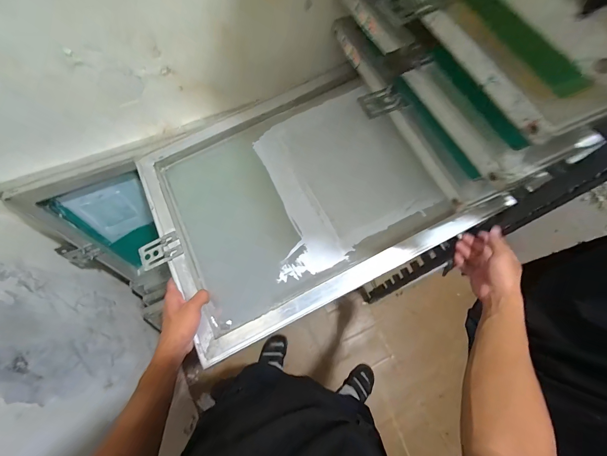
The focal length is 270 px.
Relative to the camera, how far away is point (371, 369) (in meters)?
1.296

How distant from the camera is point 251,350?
4.026 feet

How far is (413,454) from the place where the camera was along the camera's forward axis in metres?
1.160

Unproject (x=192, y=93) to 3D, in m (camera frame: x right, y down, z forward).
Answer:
(-0.254, -0.307, 0.615)

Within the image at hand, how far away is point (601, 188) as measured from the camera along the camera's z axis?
838mm

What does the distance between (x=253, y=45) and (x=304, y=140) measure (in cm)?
22.0

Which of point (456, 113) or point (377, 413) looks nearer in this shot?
point (456, 113)

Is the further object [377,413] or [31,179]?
[377,413]

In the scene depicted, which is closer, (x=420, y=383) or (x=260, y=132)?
(x=260, y=132)

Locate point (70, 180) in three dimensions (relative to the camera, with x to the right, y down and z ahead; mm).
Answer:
(-549, -111, 634)

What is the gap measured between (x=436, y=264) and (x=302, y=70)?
0.643 m

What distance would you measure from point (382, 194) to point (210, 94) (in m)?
0.454

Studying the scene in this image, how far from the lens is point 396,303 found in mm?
1384

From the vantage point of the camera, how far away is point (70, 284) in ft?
2.631

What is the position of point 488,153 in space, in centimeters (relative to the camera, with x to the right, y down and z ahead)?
(24.7, -9.9, 35.9)

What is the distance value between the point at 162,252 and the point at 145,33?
15.81 inches

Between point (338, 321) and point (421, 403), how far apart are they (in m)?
0.504

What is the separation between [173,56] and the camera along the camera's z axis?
540 millimetres

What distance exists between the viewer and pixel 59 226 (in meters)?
0.698

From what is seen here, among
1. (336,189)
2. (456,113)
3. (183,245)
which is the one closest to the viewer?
(456,113)

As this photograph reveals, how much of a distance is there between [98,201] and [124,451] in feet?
1.928

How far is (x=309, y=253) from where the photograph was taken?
0.524 metres

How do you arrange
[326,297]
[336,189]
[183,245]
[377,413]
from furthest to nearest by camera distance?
[377,413], [336,189], [183,245], [326,297]
